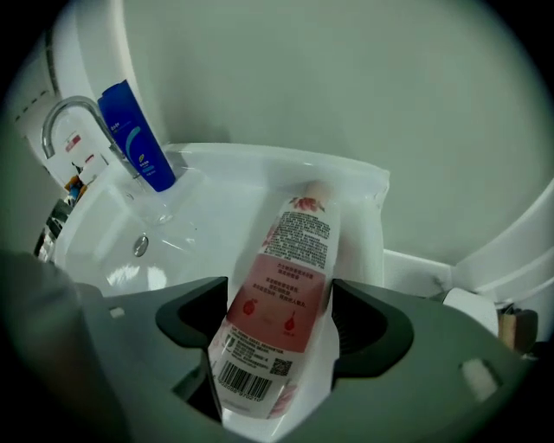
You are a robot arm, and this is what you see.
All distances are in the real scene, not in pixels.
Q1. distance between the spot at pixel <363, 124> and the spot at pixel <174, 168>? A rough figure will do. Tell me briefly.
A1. It's about 0.36 meters.

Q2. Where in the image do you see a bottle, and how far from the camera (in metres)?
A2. <285, 285>, 0.07 meters

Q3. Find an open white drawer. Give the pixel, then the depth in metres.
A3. This photo doesn't show any open white drawer.

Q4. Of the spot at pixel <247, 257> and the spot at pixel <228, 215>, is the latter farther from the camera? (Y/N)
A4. Y

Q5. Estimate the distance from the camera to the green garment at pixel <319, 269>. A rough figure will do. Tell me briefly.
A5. I can't spot any green garment.

